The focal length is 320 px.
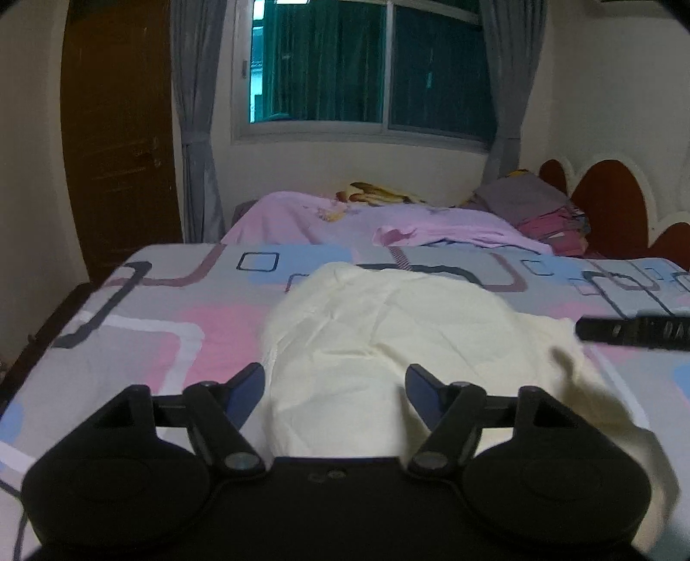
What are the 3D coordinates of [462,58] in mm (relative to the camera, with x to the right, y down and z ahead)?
(763, -1447, 1478)

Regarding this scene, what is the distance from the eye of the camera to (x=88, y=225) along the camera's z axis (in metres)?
1.546

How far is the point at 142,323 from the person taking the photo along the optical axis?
346 mm

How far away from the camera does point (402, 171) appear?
1.759 meters

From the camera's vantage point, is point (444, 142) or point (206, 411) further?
point (444, 142)

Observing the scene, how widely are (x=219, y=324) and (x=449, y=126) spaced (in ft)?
6.235

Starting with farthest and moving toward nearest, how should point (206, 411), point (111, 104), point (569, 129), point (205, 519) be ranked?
1. point (569, 129)
2. point (111, 104)
3. point (206, 411)
4. point (205, 519)

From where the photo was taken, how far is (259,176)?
1.654 m

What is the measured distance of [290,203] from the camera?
1040mm

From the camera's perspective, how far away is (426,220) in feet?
2.609

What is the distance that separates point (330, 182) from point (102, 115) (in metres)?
1.452

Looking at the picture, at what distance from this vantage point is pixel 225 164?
1.588 meters

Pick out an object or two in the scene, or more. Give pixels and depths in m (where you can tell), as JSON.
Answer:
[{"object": "rumpled pink blanket", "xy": [345, 220], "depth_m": 0.933}, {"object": "crumpled cream-coloured cloth garment", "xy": [388, 345]}]

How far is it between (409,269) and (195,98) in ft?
4.729

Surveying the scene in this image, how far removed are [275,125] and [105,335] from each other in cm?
158.6

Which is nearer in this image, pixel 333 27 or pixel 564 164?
pixel 333 27

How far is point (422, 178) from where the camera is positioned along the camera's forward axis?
1.794m

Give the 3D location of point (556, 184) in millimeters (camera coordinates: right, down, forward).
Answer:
(1398, -699, 1638)
